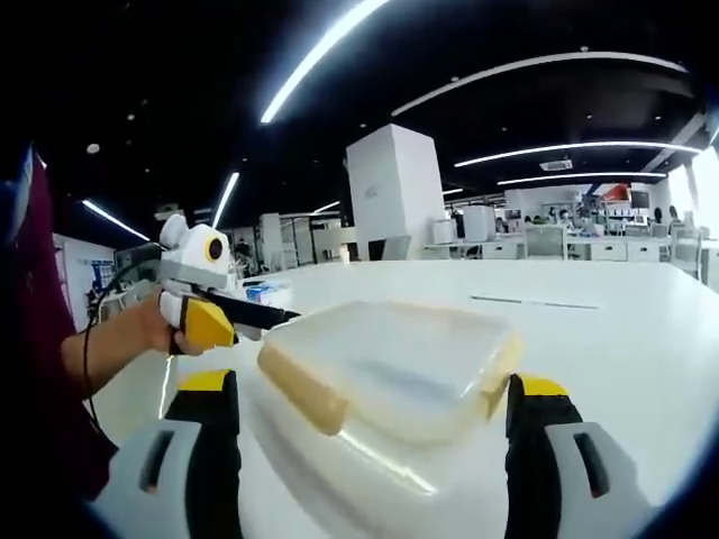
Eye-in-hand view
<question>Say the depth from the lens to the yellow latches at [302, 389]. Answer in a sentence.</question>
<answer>Looking through the camera, the yellow latches at [302, 389] are about 4.8 inches away.</answer>
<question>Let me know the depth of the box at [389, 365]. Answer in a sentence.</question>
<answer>Judging by eye, the box at [389, 365] is 5.1 inches from the camera.</answer>
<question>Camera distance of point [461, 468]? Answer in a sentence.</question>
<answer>The image puts point [461, 468] at a depth of 4.5 inches.</answer>
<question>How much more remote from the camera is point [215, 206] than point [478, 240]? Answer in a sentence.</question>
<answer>Along the viewing axis, point [215, 206] lies beyond point [478, 240] by 104.1 inches.</answer>
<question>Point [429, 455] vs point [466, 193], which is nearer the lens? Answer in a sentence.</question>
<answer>Of point [429, 455] and point [466, 193], nearest the camera position is point [429, 455].</answer>
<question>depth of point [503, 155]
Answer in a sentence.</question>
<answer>The image puts point [503, 155] at a depth of 161.7 inches.</answer>
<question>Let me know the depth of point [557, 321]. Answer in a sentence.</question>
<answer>Point [557, 321] has a depth from the camera of 11.7 inches.</answer>
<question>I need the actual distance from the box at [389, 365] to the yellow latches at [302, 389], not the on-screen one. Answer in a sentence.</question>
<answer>The segment joining the box at [389, 365] and the yellow latches at [302, 389] has a length of 2.1 inches.</answer>
